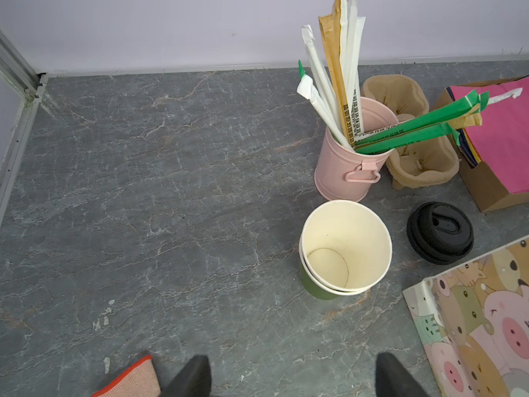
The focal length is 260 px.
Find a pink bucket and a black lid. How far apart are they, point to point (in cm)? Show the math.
Pink bucket: at (346, 173), depth ≈ 34.4 cm
Black lid: at (438, 228), depth ≈ 36.9 cm
Difference in the image plane ≈ 15.3 cm
Depth difference = 36.9 - 34.4 = 2.5 cm
Total distance = sqrt(difference in the image plane^2 + depth difference^2) = sqrt(15.3^2 + 2.5^2) = 15.5 cm
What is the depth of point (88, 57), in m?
0.490
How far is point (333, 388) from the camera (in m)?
0.312
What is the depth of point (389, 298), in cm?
36.1
